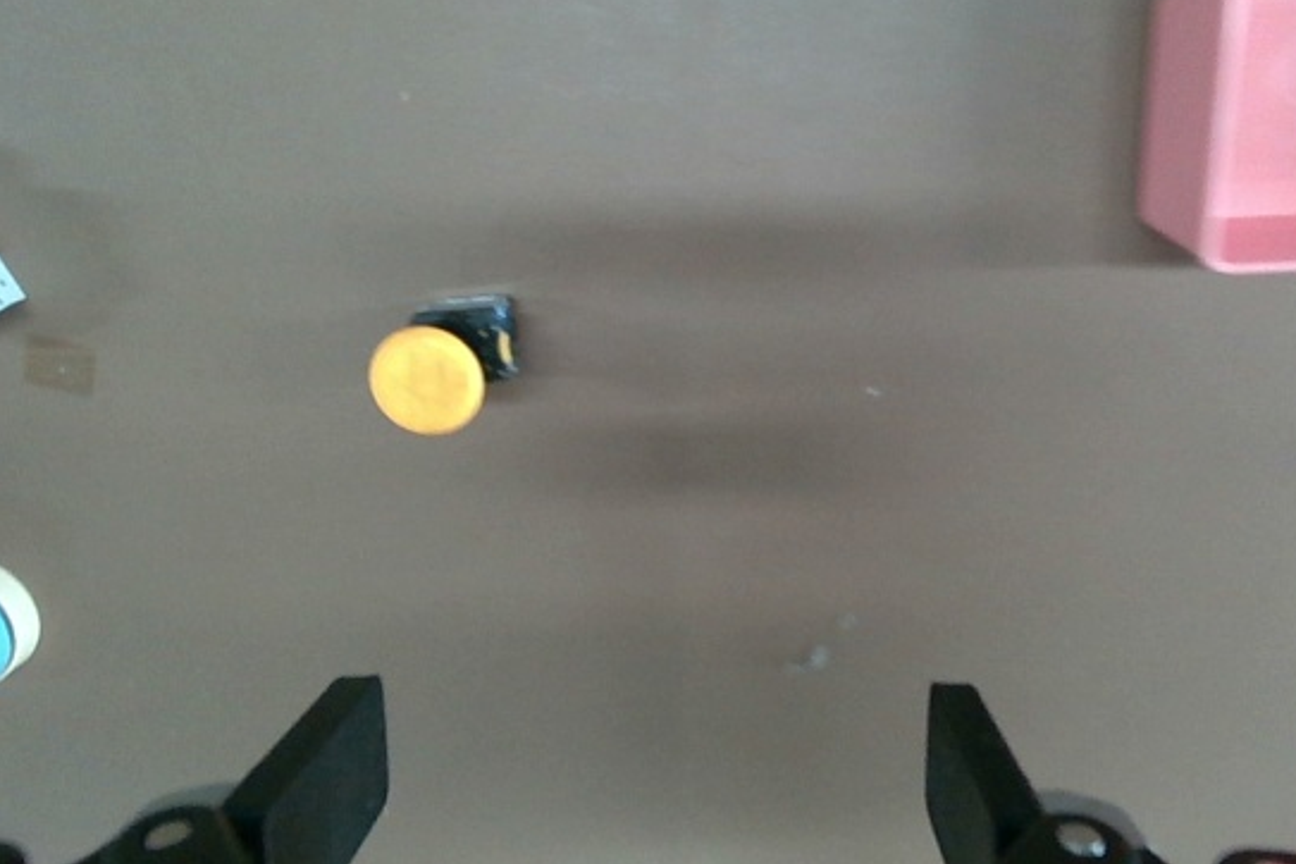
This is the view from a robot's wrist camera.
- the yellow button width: 39 millimetres
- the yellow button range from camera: 320 millimetres
